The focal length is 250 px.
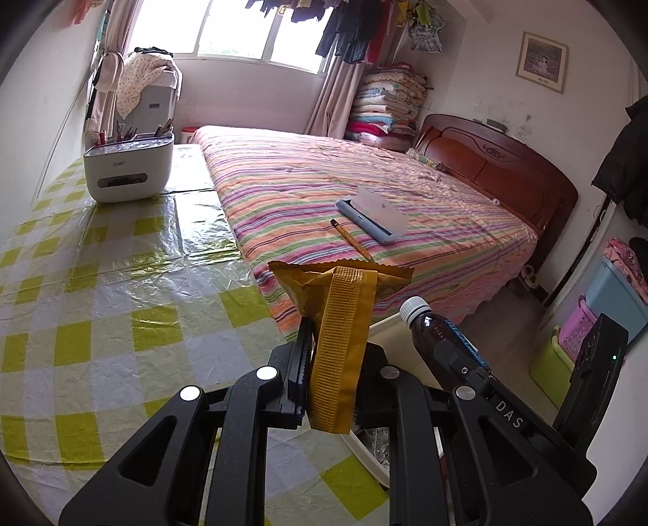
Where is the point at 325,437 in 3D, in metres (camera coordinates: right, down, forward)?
(0.000, 0.148, 0.178)

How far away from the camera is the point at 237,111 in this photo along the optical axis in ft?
7.087

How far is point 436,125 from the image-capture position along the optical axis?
2103 millimetres

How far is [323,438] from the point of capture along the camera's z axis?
0.177 metres

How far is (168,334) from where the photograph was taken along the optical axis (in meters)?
0.215

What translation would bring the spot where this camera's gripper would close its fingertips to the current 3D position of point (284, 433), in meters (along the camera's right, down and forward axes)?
(-0.034, 0.106, 0.042)

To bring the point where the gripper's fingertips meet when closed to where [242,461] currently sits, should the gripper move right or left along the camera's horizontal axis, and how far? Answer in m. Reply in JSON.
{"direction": "left", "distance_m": 0.019}

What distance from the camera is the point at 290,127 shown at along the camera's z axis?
257.8 cm

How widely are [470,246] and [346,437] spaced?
0.660 m

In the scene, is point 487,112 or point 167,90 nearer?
point 167,90

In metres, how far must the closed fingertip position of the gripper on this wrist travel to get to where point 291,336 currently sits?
0.191

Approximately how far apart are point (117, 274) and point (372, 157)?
4.625ft

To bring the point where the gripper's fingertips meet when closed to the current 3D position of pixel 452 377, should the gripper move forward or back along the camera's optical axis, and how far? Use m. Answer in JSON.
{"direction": "forward", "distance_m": 0.029}

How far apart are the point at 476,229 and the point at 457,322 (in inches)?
14.85

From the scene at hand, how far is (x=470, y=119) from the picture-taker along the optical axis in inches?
71.49

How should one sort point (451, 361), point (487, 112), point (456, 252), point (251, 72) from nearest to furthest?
1. point (451, 361)
2. point (456, 252)
3. point (487, 112)
4. point (251, 72)

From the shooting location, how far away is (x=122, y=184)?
0.343m

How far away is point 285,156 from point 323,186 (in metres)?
0.296

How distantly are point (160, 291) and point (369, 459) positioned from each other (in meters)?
0.286

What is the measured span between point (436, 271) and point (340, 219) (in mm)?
243

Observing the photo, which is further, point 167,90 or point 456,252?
point 167,90

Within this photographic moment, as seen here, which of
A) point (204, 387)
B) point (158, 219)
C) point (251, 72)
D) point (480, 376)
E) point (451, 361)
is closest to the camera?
point (480, 376)

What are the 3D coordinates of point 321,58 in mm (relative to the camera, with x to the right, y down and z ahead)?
(-41, -2418, 2156)

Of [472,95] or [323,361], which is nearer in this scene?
[323,361]

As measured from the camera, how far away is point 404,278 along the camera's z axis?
10.7cm

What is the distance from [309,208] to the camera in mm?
515

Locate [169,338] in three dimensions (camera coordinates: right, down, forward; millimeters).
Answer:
(-159, 75, 211)
